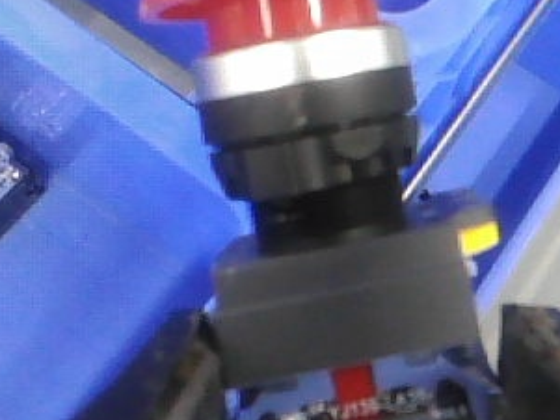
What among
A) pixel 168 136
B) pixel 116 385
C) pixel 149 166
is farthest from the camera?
pixel 149 166

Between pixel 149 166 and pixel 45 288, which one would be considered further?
pixel 45 288

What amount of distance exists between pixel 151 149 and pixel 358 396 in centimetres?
14.7

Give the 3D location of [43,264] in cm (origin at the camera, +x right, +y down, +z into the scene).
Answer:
(-10.0, 2.3, 40.1)

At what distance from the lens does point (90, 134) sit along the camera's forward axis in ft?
0.95

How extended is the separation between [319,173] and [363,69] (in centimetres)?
1.4

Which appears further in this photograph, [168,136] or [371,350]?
[168,136]

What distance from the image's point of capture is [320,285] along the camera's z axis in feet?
0.38

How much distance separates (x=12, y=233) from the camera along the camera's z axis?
40.4 centimetres

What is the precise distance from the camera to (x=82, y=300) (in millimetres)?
398

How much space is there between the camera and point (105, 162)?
0.32 m

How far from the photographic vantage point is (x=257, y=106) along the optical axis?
11.2 cm

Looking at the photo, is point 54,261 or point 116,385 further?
point 54,261

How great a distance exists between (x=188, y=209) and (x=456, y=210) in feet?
0.57

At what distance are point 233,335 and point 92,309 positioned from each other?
28.8 cm

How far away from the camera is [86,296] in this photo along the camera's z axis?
1.305 feet

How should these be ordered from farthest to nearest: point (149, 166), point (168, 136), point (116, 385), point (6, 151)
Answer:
point (6, 151) > point (149, 166) > point (168, 136) > point (116, 385)

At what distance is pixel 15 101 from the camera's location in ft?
1.05

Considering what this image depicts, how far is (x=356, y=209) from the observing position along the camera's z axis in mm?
119

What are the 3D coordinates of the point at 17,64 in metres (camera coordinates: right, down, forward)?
(-0.076, -0.043, 0.271)

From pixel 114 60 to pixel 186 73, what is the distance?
0.522ft

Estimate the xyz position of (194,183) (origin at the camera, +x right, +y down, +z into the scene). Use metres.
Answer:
(-0.023, -0.007, 0.252)

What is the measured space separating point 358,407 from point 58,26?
0.17 meters
